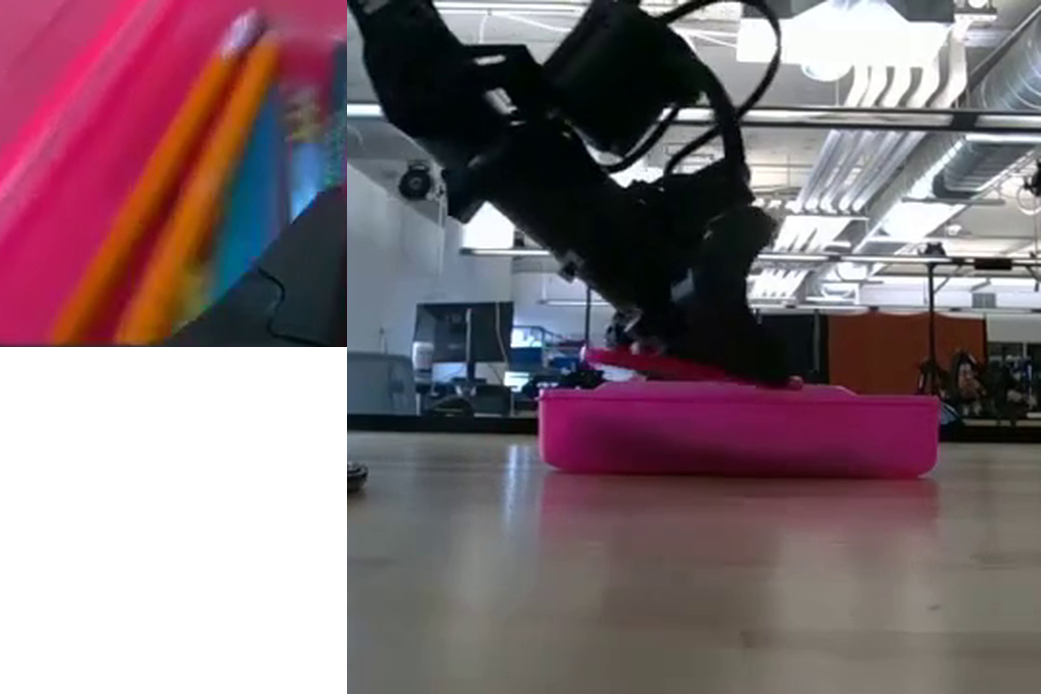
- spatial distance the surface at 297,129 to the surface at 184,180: 3 centimetres
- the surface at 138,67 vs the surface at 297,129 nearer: the surface at 297,129
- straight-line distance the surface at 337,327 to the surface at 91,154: 12 centimetres
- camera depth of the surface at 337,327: 7 centimetres
